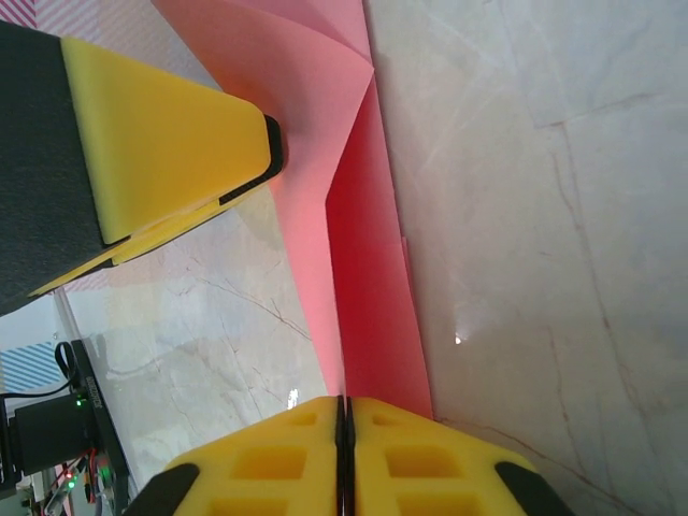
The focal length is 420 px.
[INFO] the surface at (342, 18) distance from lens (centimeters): 9
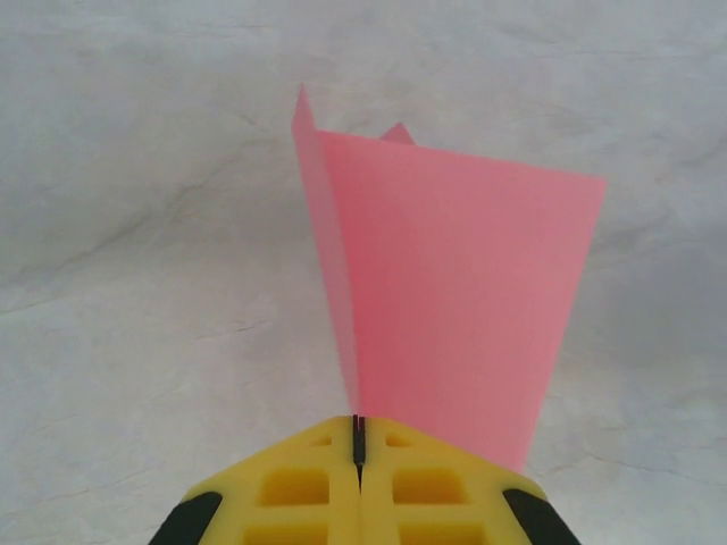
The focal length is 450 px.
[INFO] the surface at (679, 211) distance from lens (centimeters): 30
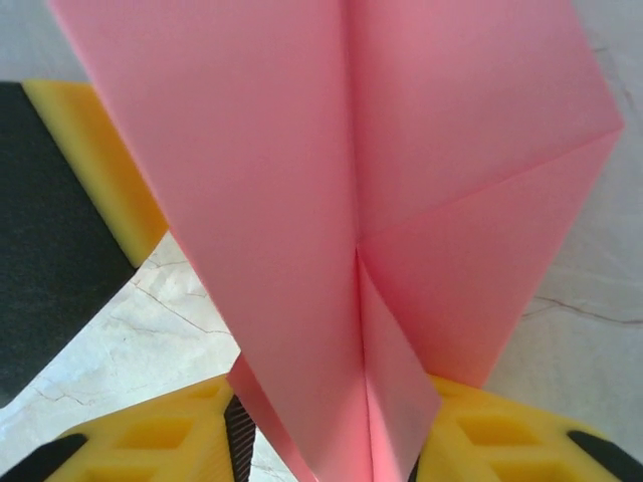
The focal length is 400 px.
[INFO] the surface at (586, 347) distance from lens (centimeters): 8
